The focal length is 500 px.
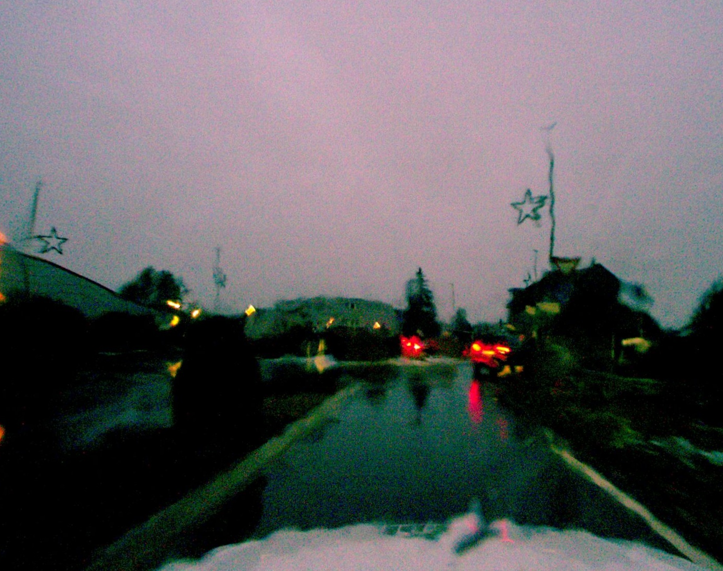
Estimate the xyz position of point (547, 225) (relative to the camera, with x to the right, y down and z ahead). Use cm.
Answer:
(548, -175, 1441)

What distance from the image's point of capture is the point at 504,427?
26.5ft

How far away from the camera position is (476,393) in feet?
67.4

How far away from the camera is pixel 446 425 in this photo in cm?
819

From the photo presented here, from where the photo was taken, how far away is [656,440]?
22.8 feet

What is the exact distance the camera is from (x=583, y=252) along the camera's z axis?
14050mm

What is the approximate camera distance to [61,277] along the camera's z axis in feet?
130

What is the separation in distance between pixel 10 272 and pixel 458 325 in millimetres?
44459

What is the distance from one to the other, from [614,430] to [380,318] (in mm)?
68825

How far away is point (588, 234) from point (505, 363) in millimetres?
7688

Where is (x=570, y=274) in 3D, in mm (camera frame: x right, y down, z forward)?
(6135, -338, 14208)

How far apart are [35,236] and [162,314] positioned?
2845 cm

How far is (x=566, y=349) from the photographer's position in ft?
126

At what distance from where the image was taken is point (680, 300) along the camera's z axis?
2695 cm

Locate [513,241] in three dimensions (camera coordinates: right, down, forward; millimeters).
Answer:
(4549, -1304, 14708)

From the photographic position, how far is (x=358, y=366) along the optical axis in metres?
24.3

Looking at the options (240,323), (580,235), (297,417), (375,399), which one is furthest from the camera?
(375,399)

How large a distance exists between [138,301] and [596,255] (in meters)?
48.6

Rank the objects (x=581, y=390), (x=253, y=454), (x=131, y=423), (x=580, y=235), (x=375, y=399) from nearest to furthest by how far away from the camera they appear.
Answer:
(x=253, y=454), (x=131, y=423), (x=581, y=390), (x=580, y=235), (x=375, y=399)

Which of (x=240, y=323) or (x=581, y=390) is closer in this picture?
(x=240, y=323)

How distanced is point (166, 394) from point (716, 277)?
1589 inches

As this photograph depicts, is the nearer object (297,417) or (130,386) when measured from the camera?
(297,417)
